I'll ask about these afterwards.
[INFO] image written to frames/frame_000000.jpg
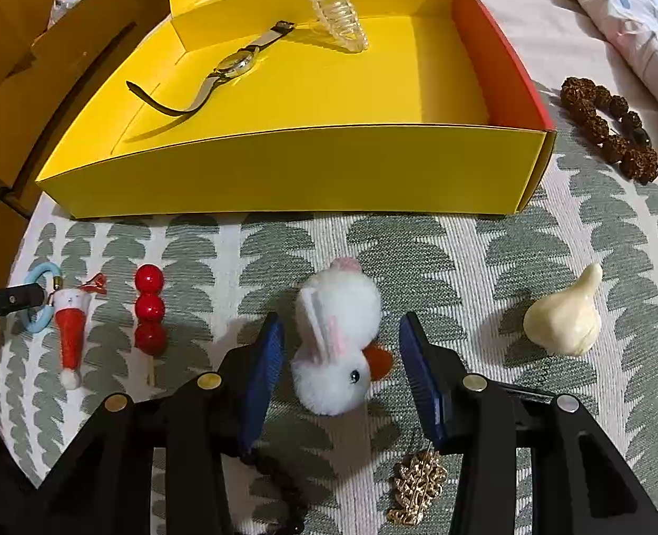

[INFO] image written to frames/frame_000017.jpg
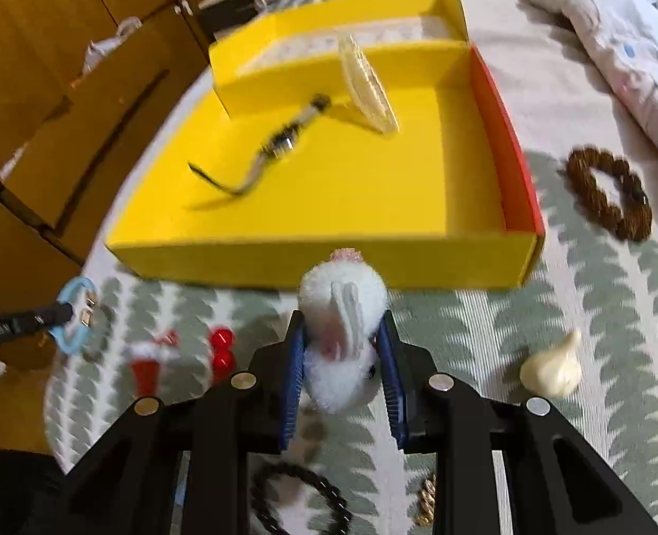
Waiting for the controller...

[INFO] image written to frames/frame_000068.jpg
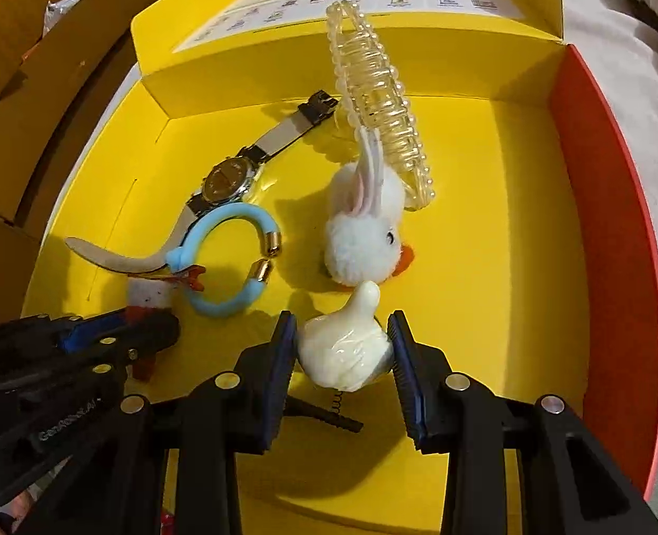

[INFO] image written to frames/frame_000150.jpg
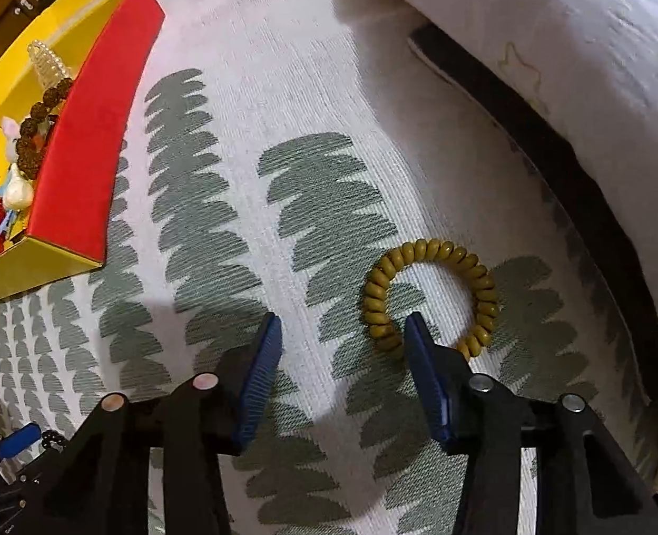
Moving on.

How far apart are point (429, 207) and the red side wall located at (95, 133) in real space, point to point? about 19.7 cm
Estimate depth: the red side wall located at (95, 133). about 14.9 cm
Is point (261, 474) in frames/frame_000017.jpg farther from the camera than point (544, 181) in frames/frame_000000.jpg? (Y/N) Y
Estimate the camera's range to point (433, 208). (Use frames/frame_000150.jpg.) about 14.0 cm
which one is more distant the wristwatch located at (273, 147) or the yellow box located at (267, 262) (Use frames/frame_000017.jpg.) the wristwatch
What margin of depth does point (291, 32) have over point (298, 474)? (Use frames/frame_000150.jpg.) about 4.8 cm
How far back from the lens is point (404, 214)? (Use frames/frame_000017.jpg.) about 23.0 cm
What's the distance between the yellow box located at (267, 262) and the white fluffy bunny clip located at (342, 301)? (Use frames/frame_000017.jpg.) about 11.7 cm
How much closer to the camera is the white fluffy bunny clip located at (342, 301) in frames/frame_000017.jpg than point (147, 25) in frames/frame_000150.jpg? 9.3 cm
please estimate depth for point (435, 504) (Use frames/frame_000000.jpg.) about 11.4 cm
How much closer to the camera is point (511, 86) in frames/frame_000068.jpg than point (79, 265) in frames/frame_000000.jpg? 4.9 cm
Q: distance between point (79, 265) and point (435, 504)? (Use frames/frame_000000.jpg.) about 28.5 cm
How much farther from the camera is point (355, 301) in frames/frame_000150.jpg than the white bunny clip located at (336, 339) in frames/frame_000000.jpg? 3.4 cm
